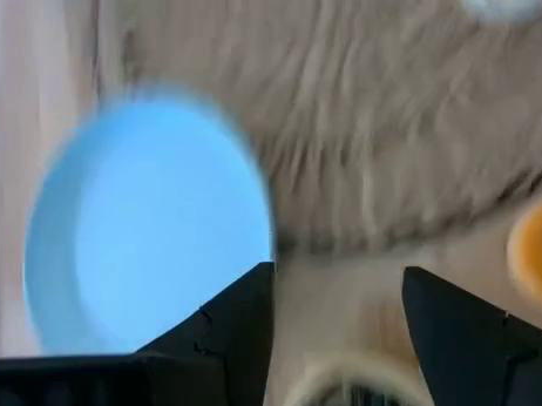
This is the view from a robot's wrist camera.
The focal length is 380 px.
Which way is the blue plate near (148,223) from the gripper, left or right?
Left
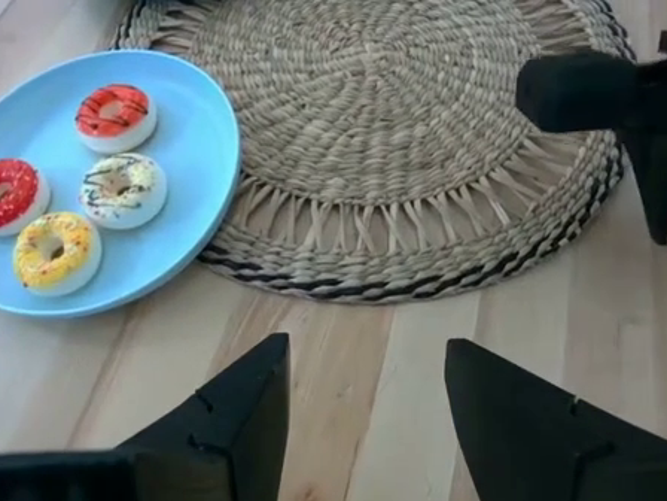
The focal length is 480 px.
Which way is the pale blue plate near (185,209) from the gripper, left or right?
Left
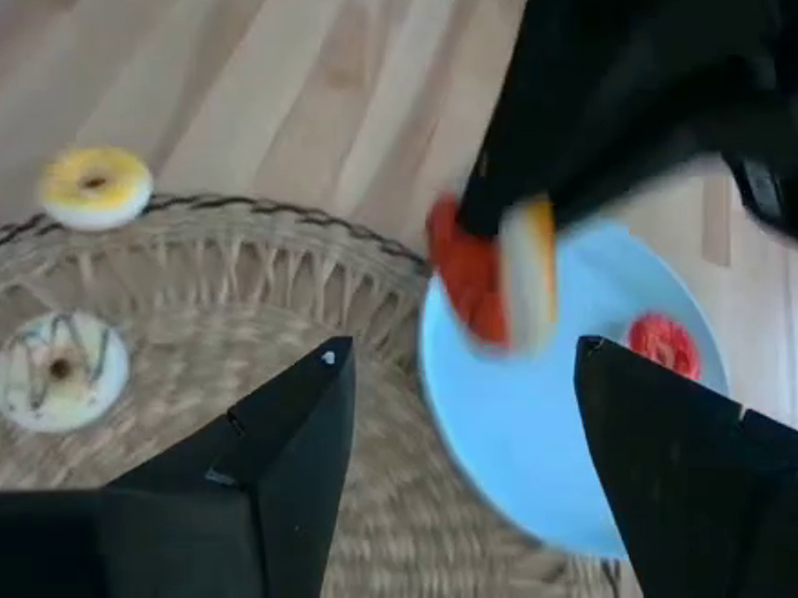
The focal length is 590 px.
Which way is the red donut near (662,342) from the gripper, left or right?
Right
